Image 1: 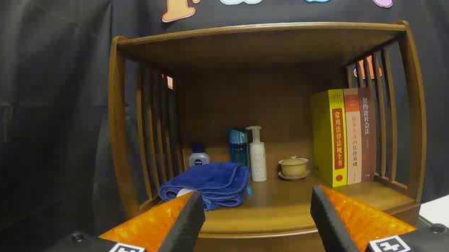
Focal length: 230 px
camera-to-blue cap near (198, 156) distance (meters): 0.681
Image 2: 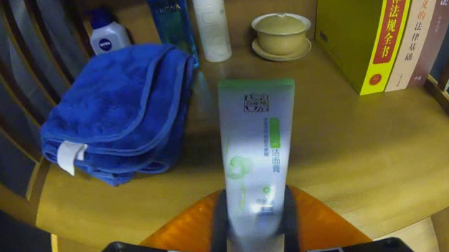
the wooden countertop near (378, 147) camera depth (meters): 0.197
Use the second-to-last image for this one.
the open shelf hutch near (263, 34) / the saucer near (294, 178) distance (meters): 0.443
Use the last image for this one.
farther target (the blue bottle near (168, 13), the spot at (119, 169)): blue bottle near (168, 13)
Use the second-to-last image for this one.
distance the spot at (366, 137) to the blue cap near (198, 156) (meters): 0.457
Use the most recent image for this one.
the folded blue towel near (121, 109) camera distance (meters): 0.206
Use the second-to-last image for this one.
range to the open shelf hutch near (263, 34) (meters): 0.368
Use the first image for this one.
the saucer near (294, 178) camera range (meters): 0.612
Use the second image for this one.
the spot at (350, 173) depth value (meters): 0.187
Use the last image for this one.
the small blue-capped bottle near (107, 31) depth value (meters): 0.300
